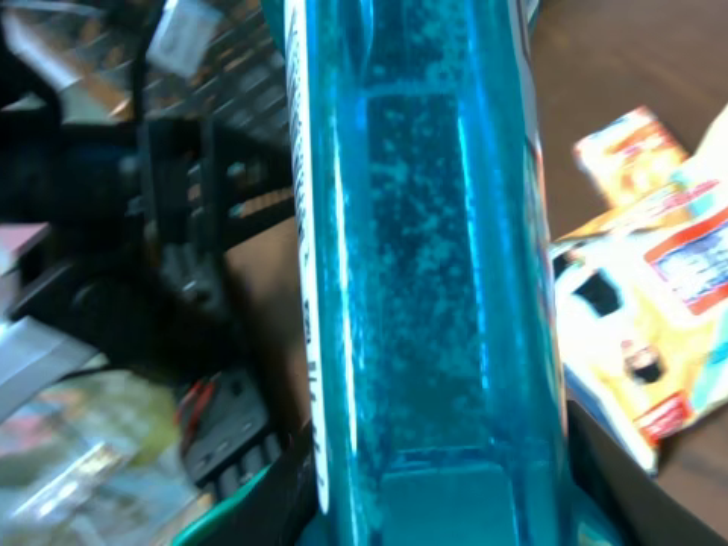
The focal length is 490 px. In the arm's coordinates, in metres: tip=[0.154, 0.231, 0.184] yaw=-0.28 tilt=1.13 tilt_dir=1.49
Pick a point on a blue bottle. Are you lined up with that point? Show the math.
Blue bottle: pixel (434, 372)
Going straight down, the gripper lands at: (434, 451)
Error right in the image ≈ 0.017 m
Error up in the image ≈ -0.004 m
Image right, in the arm's axes = (cos(yaw), sin(yaw)) = (cos(-0.28), sin(-0.28)) = (0.961, -0.276)
Image up, in the arm's axes = (-sin(yaw), cos(yaw)) = (0.276, 0.961)
Move = error right × image right + error up × image up = 0.017 × (0.961, -0.276) + (-0.004) × (0.276, 0.961) = (0.015, -0.009) m
New position = tip + move = (0.154, 0.231) + (0.015, -0.009) = (0.169, 0.222) m
Length of the move = √(0.015² + (-0.009)²) = 0.017 m
Lined up (within 0.02 m)? 0.017 < 0.02, so yes
